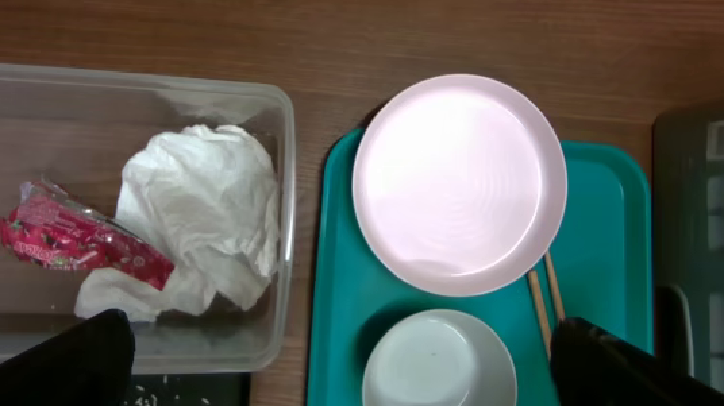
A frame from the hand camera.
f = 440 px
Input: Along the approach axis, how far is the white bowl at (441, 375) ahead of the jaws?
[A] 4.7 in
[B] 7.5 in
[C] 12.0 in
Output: [B] 7.5 in
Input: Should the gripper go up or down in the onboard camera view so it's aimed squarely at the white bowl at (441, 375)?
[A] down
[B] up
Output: [A] down
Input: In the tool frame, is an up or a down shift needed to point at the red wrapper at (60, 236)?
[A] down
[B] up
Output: [A] down
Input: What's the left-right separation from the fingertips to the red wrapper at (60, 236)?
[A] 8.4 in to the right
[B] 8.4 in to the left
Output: [B] 8.4 in to the left
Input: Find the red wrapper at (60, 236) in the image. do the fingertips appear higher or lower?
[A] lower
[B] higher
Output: [A] lower
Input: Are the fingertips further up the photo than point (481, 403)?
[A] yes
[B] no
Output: [A] yes
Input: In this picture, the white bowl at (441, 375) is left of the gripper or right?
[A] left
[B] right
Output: [B] right
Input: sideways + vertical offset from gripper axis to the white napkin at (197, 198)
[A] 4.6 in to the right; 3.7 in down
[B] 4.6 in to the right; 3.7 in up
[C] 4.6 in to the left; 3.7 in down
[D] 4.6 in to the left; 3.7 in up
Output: [C] 4.6 in to the left; 3.7 in down
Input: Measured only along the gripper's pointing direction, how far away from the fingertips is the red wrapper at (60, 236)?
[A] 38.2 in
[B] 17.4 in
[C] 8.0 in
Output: [C] 8.0 in
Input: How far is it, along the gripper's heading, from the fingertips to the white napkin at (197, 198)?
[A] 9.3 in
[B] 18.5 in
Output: [A] 9.3 in
